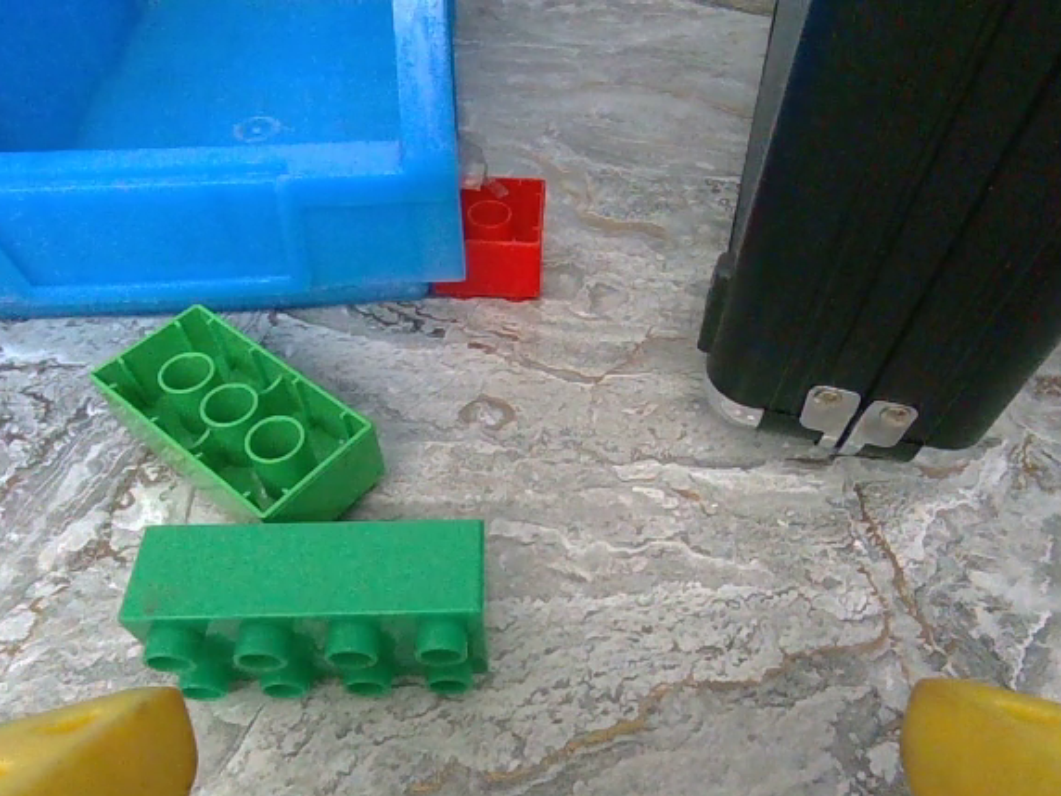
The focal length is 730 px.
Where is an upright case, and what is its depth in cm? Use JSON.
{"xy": [930, 205], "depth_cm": 11.8}
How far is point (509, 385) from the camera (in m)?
0.200
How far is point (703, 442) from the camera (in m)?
0.189
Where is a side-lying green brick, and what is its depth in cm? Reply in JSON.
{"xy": [303, 594], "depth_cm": 12.7}
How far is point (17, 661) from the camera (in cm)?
15.0
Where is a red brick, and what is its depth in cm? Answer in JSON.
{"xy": [490, 238], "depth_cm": 20.5}
